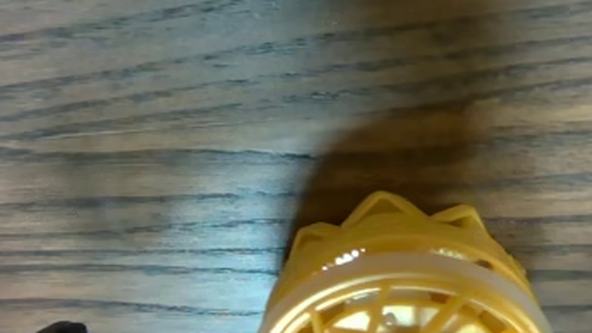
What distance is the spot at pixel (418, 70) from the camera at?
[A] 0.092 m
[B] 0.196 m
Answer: [A] 0.092 m
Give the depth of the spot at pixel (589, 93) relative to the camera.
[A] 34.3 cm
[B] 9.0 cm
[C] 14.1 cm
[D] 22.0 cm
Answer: [B] 9.0 cm
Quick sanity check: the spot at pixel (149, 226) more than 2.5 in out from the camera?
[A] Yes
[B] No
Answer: [A] Yes
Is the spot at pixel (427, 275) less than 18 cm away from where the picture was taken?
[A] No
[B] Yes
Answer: [B] Yes
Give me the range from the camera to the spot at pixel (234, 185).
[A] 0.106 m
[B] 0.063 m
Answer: [A] 0.106 m
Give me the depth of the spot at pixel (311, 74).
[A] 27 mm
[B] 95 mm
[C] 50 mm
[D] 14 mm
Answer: [B] 95 mm
